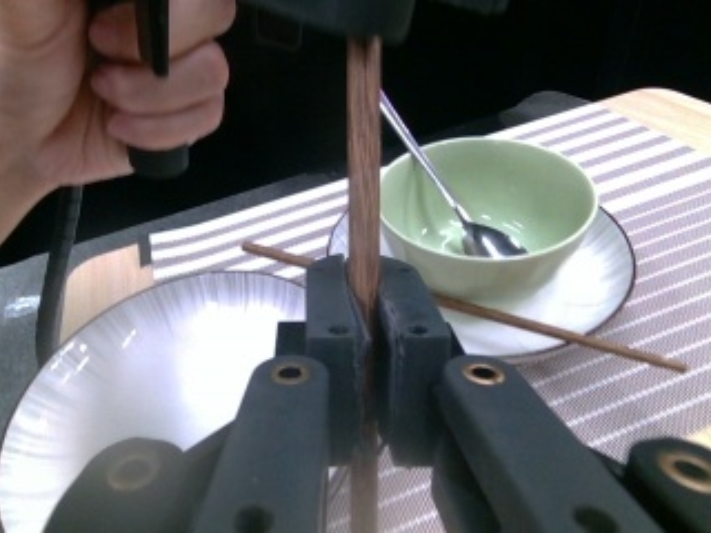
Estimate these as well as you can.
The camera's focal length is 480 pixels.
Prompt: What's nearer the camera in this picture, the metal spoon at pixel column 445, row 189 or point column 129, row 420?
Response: point column 129, row 420

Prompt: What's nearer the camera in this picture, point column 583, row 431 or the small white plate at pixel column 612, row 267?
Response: point column 583, row 431

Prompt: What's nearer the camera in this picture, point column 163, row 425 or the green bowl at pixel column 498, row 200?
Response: point column 163, row 425

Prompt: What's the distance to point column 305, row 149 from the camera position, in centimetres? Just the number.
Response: 141.0

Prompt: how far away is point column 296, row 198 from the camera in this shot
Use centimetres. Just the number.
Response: 42.9

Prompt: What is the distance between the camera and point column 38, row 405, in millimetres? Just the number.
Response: 242

